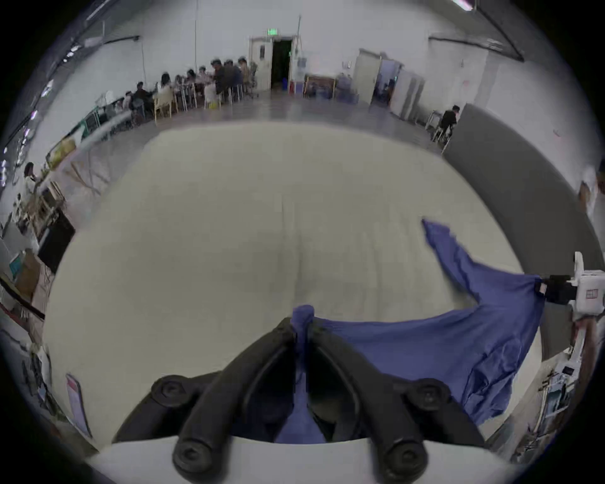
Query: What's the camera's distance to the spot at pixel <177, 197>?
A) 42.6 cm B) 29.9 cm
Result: A) 42.6 cm
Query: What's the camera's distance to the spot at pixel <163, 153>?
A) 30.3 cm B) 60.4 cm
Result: B) 60.4 cm
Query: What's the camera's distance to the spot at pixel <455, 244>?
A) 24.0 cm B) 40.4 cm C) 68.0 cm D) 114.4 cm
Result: B) 40.4 cm
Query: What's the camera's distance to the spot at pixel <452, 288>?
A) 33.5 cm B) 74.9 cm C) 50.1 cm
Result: A) 33.5 cm
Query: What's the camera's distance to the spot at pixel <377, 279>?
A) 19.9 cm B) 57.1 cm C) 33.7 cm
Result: C) 33.7 cm
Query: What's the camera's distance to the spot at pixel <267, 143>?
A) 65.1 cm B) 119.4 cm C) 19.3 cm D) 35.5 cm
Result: A) 65.1 cm
